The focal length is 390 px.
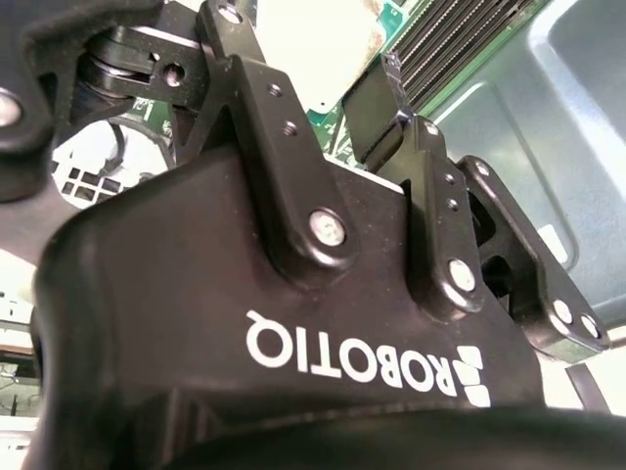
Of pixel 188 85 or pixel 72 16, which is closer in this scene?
pixel 72 16

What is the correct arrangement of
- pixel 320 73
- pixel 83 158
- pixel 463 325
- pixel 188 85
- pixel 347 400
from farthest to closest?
1. pixel 83 158
2. pixel 320 73
3. pixel 188 85
4. pixel 463 325
5. pixel 347 400

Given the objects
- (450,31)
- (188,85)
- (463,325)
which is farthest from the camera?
(450,31)

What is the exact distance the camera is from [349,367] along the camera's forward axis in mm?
67

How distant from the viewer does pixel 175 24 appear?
11.3 cm

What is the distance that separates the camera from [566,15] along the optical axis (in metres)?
0.172

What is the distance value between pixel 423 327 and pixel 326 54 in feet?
0.359

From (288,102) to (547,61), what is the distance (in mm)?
147

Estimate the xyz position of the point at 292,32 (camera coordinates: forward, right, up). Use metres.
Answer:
(0.137, -0.006, 0.071)

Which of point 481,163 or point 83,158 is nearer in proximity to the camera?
point 481,163

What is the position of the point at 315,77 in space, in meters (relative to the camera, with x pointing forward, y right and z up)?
(0.153, 0.002, 0.062)

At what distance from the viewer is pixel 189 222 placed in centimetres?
6.9

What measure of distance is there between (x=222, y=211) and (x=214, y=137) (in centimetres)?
3.6

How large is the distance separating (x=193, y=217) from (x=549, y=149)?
15.3cm

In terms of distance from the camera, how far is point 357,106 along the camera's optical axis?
0.158 metres

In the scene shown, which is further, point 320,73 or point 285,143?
point 320,73

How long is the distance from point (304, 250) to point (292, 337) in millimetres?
15

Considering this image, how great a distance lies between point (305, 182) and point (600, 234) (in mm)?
115

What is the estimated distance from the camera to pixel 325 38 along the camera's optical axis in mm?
140

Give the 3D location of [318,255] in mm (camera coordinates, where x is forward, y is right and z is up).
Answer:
(67, 1, -4)

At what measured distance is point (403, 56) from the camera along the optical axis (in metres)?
0.200

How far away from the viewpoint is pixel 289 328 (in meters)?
0.066

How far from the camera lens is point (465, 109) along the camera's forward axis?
210 millimetres
